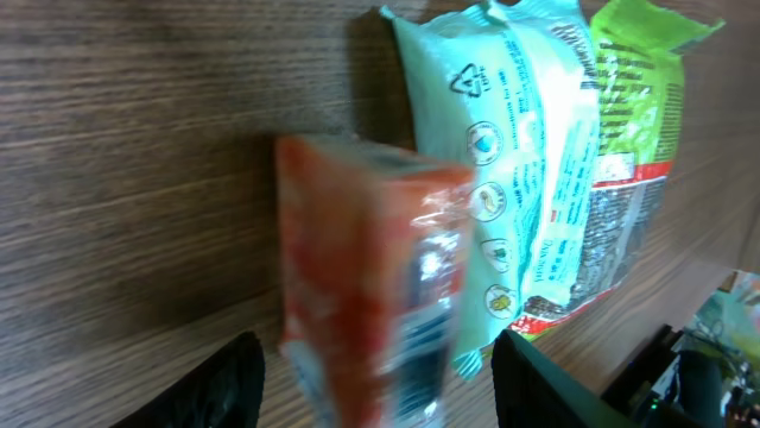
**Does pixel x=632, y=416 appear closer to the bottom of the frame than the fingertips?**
Yes.

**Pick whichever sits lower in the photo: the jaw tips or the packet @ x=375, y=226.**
The jaw tips.

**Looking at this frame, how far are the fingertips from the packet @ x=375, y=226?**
Approximately 1.7 in.

